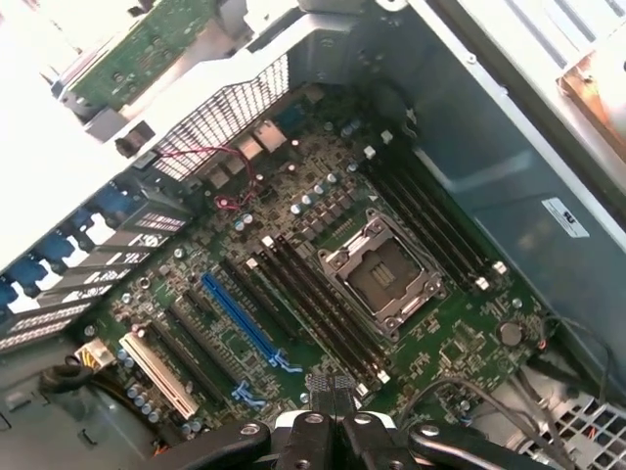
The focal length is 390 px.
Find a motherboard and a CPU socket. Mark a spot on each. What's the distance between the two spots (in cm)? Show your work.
Motherboard: pixel (327, 259), depth: about 33.8 cm
CPU socket: pixel (381, 269), depth: about 34.1 cm
Offset in the image plane: about 4.9 cm
Depth offset = 34.1 - 33.8 = 0.3 cm
Total distance = sqrt(offset in the image plane^2 + depth offset^2) = sqrt(4.9^2 + 0.3^2) = 4.9 cm
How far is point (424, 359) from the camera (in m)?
0.340
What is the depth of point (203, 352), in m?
0.325
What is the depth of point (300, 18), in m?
0.210
